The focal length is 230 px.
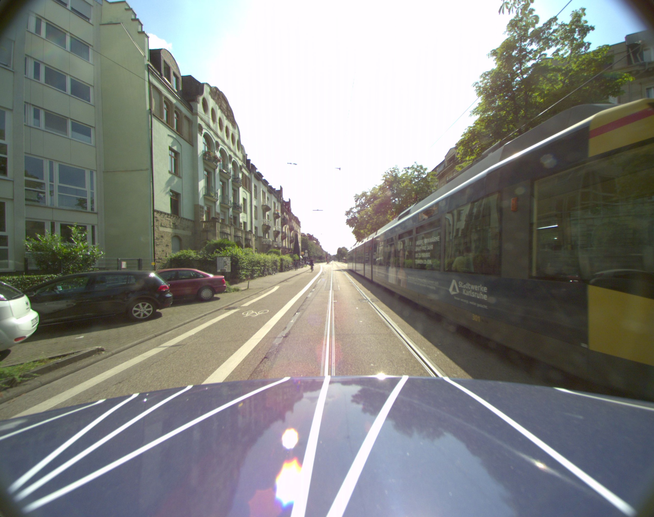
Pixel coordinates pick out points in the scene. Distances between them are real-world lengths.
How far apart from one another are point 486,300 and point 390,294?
7624 mm

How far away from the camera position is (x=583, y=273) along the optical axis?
2.41 metres

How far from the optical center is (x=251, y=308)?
28.7 feet

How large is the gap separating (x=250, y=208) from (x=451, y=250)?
115 ft

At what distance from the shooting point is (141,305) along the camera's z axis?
6.43m

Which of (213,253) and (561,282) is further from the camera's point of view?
(213,253)

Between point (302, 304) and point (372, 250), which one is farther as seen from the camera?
point (372, 250)

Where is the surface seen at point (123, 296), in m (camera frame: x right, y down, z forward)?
(-5.53, 0.97, 6.18)

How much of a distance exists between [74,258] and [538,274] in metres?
15.8

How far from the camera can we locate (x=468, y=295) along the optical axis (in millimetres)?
3959

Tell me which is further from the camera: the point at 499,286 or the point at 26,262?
the point at 26,262

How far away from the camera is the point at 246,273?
1768 centimetres

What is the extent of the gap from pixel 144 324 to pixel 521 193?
8797 mm

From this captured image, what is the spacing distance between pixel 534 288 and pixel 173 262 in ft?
62.2

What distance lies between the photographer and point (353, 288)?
13751mm

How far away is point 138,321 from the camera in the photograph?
7.04m

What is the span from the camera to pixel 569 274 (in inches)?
95.8

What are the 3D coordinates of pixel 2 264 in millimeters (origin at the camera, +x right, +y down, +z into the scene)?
(-13098, 130, 9238)

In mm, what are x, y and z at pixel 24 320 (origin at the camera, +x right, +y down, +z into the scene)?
(-5876, 1152, 4442)

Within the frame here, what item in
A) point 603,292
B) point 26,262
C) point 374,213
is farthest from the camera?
point 374,213

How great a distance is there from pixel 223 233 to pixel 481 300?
2280cm

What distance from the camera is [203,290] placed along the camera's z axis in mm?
10065

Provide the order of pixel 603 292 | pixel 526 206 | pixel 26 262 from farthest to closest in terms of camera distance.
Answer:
pixel 26 262 → pixel 526 206 → pixel 603 292
